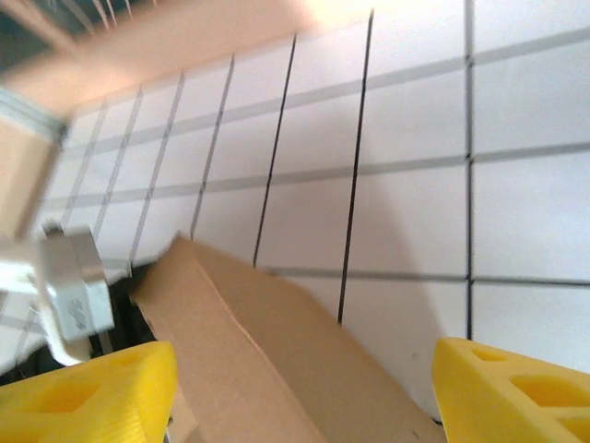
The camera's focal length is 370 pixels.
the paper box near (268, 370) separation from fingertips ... 0.07m
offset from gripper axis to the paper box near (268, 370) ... 0.01m to the left and 0.05m down
